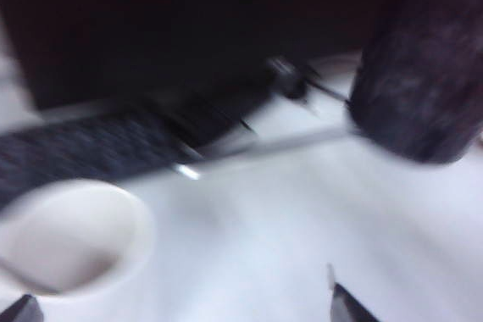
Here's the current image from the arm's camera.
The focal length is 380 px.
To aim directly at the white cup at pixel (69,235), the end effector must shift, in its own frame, down.
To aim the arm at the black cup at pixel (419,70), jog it 9.9 cm right and 2.5 cm up.
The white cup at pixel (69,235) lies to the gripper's left.
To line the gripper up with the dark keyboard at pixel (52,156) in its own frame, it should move 17.6 cm left and 13.3 cm down.
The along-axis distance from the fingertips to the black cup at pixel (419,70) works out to 10.6 cm.
